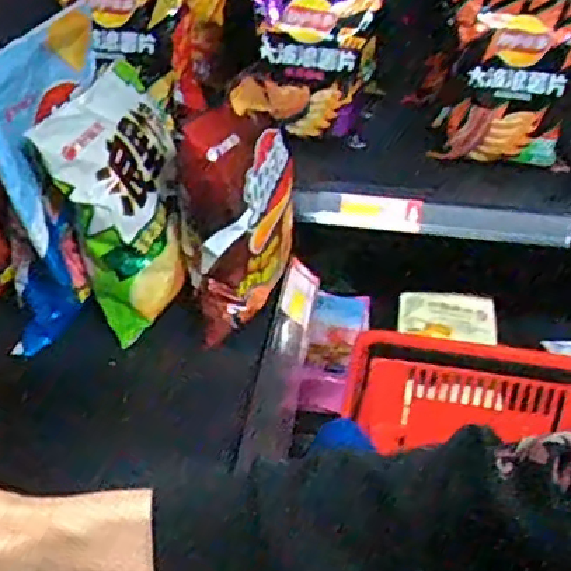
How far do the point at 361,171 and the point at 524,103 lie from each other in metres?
0.212

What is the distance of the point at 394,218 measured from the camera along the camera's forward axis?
2.953ft

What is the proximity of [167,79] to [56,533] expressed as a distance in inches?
27.59

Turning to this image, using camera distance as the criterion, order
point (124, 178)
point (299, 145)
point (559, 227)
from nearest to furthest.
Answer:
1. point (124, 178)
2. point (559, 227)
3. point (299, 145)

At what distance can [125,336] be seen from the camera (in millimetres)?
709

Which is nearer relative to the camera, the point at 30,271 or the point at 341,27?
the point at 30,271

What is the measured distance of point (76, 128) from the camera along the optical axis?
0.629m

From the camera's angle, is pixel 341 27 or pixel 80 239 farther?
pixel 341 27

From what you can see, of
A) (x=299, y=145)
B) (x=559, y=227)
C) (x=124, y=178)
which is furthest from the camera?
(x=299, y=145)

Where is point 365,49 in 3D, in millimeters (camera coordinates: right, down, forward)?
(98, -289, 957)

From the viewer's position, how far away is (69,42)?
2.171ft

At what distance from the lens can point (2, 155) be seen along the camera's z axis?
600 millimetres

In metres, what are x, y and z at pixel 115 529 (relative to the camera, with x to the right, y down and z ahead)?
(-0.078, 0.112, 0.367)

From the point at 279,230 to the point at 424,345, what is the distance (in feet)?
1.008

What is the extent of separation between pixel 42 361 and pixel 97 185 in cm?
17.3

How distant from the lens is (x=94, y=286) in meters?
0.703

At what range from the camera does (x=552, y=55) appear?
900 mm

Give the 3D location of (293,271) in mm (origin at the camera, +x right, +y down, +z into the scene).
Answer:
(9, -15, 819)

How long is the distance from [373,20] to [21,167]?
497mm

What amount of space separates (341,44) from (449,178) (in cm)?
21.0

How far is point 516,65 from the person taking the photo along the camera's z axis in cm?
90.1

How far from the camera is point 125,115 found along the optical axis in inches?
26.73

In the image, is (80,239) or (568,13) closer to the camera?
(80,239)
